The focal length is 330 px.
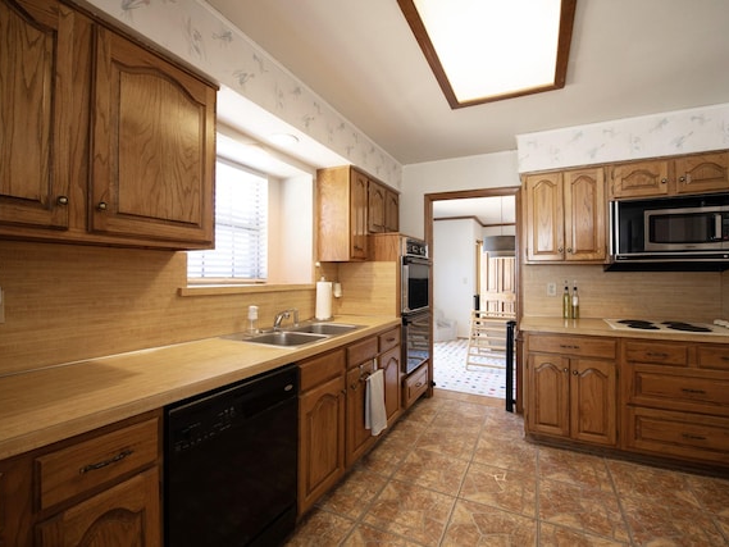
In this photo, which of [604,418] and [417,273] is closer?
[604,418]

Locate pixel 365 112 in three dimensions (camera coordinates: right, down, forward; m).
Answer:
(0.01, -1.19, 2.45)

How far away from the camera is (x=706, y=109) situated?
2.27 m

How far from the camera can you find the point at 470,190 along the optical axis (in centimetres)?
330

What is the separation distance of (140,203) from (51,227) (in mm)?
282

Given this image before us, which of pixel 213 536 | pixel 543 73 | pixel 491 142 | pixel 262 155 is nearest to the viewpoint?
pixel 213 536

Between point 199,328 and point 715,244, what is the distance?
10.6 feet

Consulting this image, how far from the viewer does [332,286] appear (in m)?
2.93

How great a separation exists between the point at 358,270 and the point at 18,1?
2.34 metres

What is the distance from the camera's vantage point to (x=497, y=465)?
2.20 m

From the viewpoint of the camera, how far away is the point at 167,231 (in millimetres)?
1394

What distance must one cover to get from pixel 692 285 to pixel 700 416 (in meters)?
1.07

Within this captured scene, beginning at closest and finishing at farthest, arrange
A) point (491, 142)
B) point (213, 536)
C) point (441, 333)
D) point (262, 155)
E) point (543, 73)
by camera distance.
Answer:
1. point (213, 536)
2. point (543, 73)
3. point (262, 155)
4. point (491, 142)
5. point (441, 333)

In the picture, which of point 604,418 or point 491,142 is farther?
point 491,142

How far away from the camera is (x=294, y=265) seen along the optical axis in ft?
9.09

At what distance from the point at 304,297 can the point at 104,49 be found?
1.81 meters

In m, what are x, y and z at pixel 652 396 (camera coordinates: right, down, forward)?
(1.91, 0.81, 2.14)

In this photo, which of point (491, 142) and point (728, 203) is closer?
point (728, 203)

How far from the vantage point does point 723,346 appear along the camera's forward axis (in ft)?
6.52

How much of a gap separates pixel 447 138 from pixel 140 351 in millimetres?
2687

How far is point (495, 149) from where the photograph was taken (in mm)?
3108

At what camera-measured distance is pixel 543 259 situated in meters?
2.69

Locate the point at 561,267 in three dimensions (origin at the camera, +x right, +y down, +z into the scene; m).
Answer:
(1.76, -0.06, 2.91)
